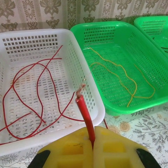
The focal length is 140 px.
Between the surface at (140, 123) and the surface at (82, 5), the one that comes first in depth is the surface at (140, 123).
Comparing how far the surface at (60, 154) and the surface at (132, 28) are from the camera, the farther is the surface at (132, 28).
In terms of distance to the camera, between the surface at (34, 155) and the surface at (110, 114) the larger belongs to the surface at (110, 114).
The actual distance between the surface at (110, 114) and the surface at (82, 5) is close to 391 millimetres.
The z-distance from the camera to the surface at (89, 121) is 71 millimetres.
